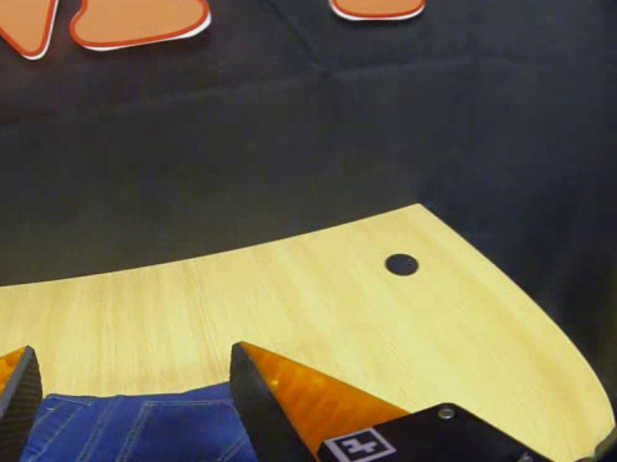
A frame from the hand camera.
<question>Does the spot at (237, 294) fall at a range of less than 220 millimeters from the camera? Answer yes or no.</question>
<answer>no</answer>
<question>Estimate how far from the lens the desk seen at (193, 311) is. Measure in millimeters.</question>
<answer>495</answer>
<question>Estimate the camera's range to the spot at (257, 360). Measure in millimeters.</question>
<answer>142</answer>
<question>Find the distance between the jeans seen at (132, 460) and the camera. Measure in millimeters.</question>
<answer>285</answer>
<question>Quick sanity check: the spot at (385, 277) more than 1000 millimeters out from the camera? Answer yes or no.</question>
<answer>no</answer>
